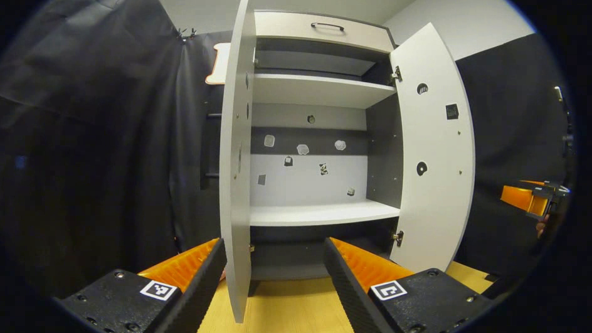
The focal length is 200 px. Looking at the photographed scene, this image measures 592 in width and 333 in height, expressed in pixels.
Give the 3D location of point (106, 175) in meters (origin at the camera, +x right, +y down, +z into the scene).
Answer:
(-0.550, 0.044, 0.390)

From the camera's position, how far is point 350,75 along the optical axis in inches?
30.65

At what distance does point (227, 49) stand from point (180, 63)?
0.891 feet

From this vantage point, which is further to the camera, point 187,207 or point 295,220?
point 187,207

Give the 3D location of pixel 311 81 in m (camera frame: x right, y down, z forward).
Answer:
(0.048, -0.271, 0.517)

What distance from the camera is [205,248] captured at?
0.425 ft

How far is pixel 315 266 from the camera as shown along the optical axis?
0.594 meters

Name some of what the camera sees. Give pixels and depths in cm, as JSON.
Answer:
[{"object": "shoe cabinet", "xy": [313, 94], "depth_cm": 63.7}]

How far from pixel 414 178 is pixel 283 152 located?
48.4 cm

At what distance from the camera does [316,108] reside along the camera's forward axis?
77.8 centimetres

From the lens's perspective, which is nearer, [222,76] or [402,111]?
[402,111]

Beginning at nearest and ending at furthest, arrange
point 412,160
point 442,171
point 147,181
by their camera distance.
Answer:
1. point 442,171
2. point 412,160
3. point 147,181

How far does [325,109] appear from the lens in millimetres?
785

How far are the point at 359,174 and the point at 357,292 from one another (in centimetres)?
79.4

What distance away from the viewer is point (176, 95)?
0.802 m

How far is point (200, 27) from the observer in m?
0.836

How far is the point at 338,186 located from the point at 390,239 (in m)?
0.333

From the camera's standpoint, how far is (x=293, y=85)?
1.810ft
